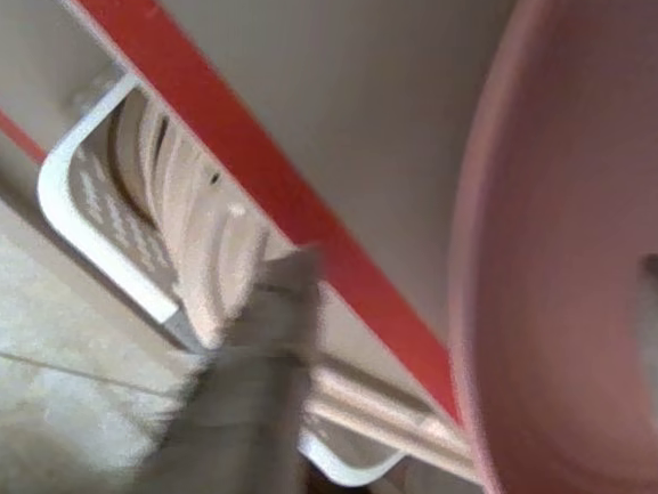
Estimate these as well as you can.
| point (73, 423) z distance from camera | 64.0 centimeters. |
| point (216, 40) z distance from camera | 11.4 centimeters. |
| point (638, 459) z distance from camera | 17.5 centimeters. |
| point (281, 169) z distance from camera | 12.6 centimeters. |
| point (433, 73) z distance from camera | 12.6 centimeters. |
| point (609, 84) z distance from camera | 14.0 centimeters. |
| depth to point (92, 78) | 50.6 centimeters. |
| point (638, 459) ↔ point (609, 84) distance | 9.5 centimeters. |
